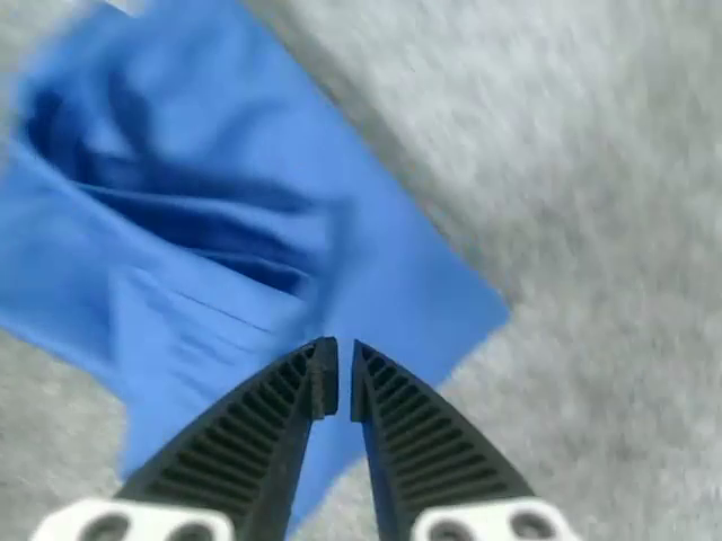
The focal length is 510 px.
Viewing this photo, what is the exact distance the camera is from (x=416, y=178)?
180mm

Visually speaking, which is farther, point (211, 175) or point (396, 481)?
point (211, 175)

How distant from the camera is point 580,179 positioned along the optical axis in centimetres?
18.1

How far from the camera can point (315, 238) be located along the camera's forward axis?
0.575ft

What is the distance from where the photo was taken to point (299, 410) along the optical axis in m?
0.109

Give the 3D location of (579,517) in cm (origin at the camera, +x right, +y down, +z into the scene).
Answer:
(9.2, 10.9, 22.6)

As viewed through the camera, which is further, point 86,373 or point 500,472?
point 86,373

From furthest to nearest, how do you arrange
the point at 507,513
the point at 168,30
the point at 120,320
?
1. the point at 120,320
2. the point at 168,30
3. the point at 507,513

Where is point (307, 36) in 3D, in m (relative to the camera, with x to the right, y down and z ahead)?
(-0.021, -0.076, 0.164)

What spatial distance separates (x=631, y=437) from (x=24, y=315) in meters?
0.242

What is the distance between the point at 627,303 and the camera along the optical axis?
19.7cm

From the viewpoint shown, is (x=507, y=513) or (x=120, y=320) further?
(x=120, y=320)

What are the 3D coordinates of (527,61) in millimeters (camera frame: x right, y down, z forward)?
(52, -69, 169)

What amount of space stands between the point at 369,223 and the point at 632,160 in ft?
0.312

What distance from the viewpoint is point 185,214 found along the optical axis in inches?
6.84

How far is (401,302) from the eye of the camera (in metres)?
0.186

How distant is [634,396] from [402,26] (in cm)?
16.9

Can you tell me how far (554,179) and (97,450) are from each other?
20.7 cm

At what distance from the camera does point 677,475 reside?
222 mm

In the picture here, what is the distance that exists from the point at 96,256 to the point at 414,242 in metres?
0.112

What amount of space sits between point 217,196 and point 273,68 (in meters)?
0.046

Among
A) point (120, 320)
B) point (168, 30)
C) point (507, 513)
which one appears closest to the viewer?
point (507, 513)

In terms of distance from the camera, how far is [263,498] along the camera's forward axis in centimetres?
8.2
